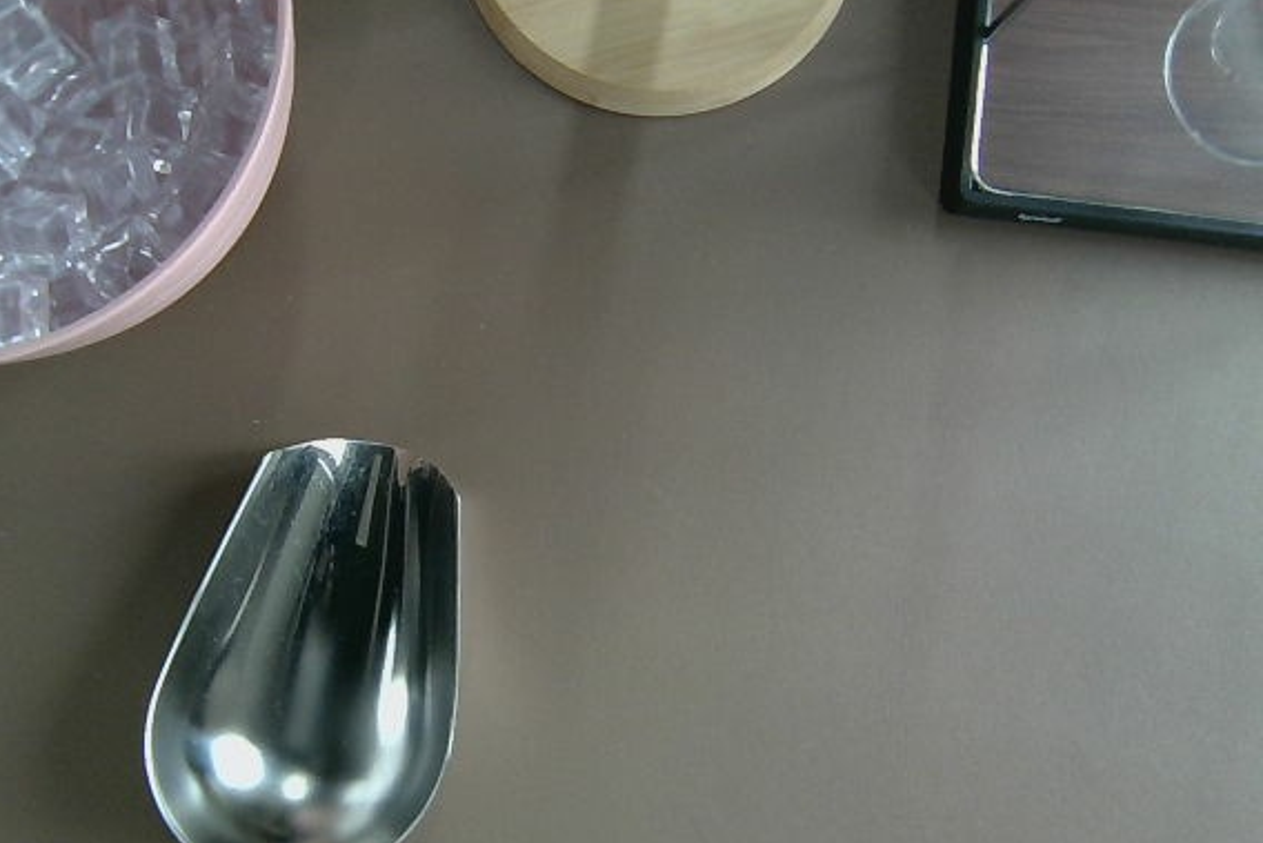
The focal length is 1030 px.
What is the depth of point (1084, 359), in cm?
38.3
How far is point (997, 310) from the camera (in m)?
0.38
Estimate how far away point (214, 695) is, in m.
0.34
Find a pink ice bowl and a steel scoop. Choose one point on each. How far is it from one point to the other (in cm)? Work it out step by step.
Pink ice bowl: at (63, 123), depth ~ 33.0 cm
Steel scoop: at (307, 668), depth ~ 35.0 cm
Offset in the image plane ~ 19.4 cm
Depth offset = 35.0 - 33.0 = 2.0 cm
Straight-line distance = sqrt(offset in the image plane**2 + depth offset**2) = sqrt(19.4**2 + 2.0**2) = 19.5 cm
